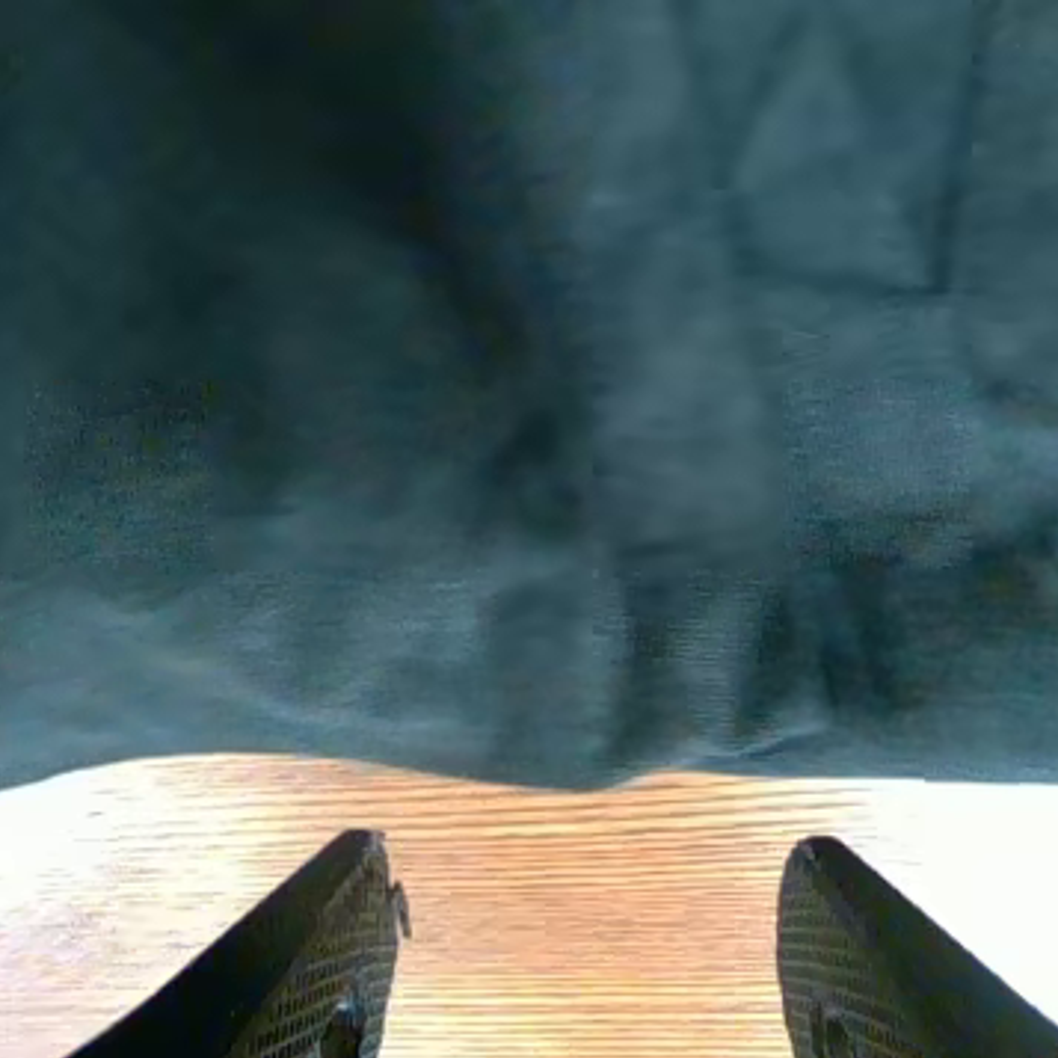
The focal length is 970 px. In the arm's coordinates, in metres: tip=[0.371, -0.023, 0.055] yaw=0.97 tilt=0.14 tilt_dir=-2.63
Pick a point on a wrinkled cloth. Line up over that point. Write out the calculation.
Wrinkled cloth: at (505, 389)
Spot straight below the gripper: (634, 614)
Gap right in the picture ≈ -0.020 m
Gap up in the picture ≈ 0.036 m
Picture right, in the arm's axes = (cos(yaw), sin(yaw)) = (cos(0.97), sin(0.97)) = (0.565, 0.825)
Picture up, in the arm's axes = (-sin(yaw), cos(yaw)) = (-0.825, 0.565)
Move = gap right × picture right + gap up × picture up = -0.020 × (0.565, 0.825) + 0.036 × (-0.825, 0.565) = (-0.041, 0.004) m
Goal = tip + move = (0.371, -0.023) + (-0.041, 0.004) = (0.330, -0.019) m
Distance to move = √((-0.041)² + 0.004²) = 0.041 m
Lined up before moving (within 0.02 m)? 0.041 ≥ 0.02, so no
